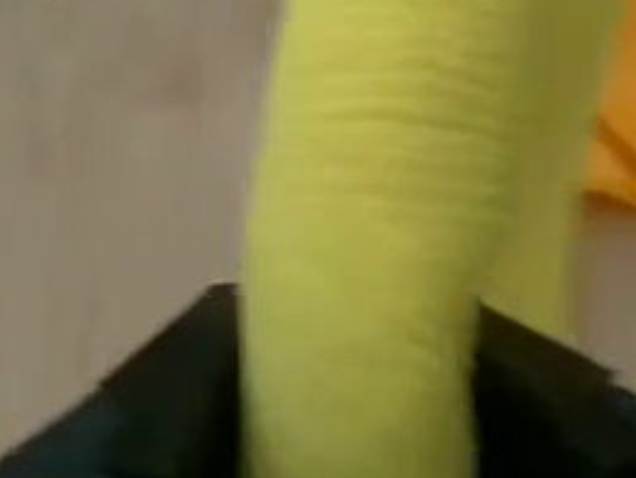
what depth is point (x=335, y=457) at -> Somewhere near 79 mm.
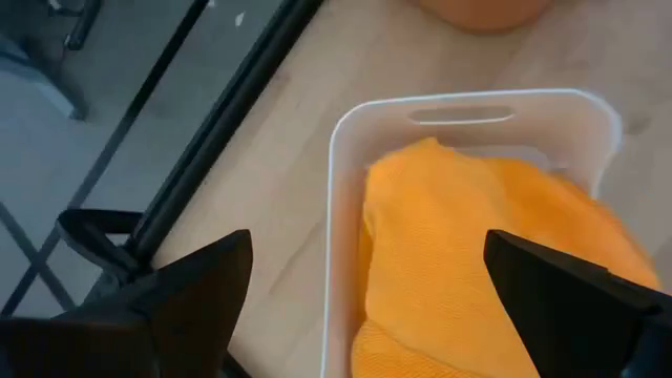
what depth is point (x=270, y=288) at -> Somewhere near 290 mm.
